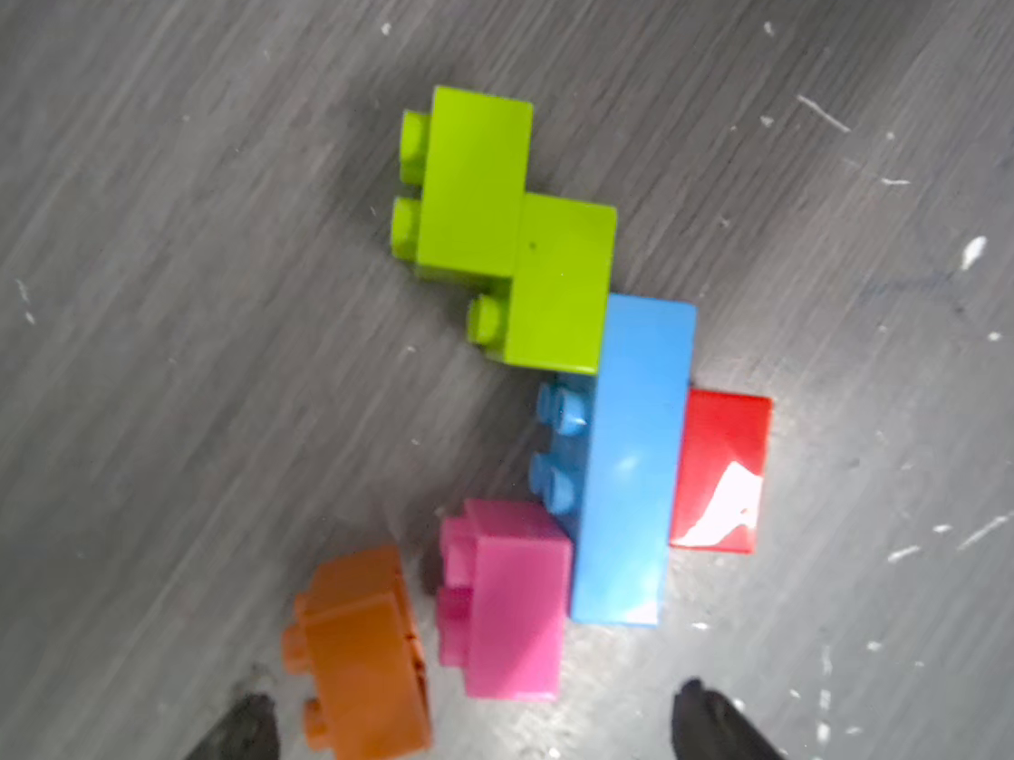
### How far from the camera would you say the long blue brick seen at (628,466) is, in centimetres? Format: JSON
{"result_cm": 12.1}

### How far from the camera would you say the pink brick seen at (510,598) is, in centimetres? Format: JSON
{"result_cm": 12.0}

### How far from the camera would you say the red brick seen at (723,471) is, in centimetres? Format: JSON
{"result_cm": 12.7}

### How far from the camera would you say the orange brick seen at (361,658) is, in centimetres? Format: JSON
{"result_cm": 11.6}

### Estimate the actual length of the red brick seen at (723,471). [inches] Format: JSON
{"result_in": 1.2}

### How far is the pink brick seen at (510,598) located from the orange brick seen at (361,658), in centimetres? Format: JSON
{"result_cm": 3.1}

